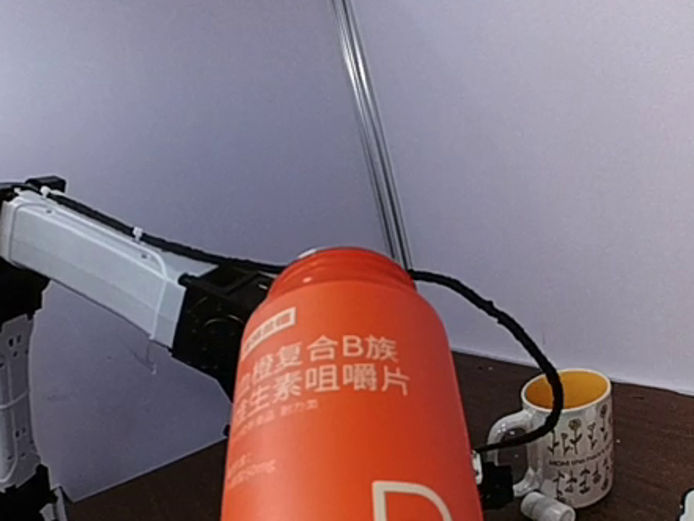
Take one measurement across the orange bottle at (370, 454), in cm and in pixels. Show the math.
Real size ~ 4.6 cm
Opposite edges: (228, 454), (469, 454)
Size in the image = 469 - 228 = 241 px
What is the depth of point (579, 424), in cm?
43.1
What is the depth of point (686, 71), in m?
0.508
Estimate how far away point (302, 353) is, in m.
0.104
